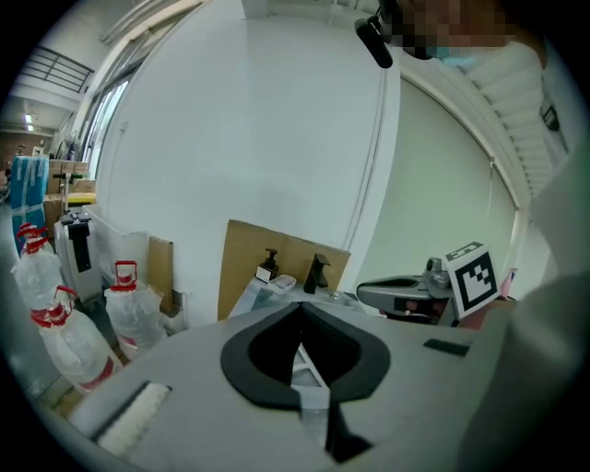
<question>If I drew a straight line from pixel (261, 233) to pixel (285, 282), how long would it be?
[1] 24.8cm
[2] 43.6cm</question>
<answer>1</answer>
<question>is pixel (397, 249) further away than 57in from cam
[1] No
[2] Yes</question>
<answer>1</answer>
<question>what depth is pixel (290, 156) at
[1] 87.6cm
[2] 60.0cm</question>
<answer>2</answer>
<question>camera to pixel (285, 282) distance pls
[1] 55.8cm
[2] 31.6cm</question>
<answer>1</answer>
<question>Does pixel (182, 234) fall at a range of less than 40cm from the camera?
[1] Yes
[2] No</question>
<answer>2</answer>
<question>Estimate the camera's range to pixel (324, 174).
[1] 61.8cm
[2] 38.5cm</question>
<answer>1</answer>
